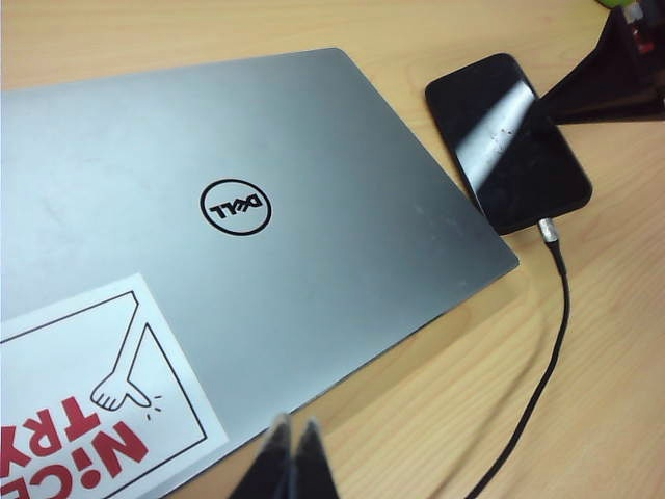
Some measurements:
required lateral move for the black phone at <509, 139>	right
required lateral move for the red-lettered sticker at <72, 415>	left
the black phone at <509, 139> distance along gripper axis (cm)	31.3
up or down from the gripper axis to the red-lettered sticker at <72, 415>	down
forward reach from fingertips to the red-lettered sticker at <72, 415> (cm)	6.8
